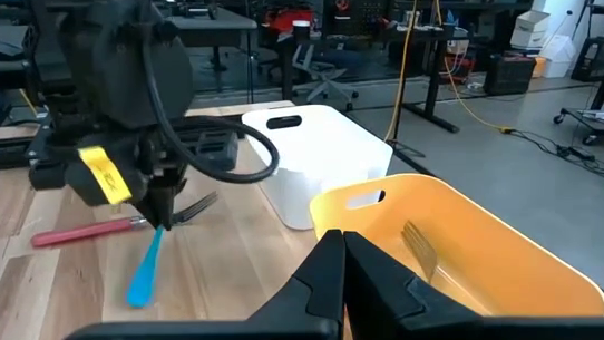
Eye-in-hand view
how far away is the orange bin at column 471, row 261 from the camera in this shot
32.4 cm
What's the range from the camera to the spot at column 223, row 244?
38.9 cm
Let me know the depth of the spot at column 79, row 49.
22.4 cm
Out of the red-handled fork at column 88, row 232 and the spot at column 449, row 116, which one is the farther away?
The spot at column 449, row 116
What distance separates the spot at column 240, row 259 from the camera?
36.8 cm
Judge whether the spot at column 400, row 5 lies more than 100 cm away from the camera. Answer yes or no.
Yes
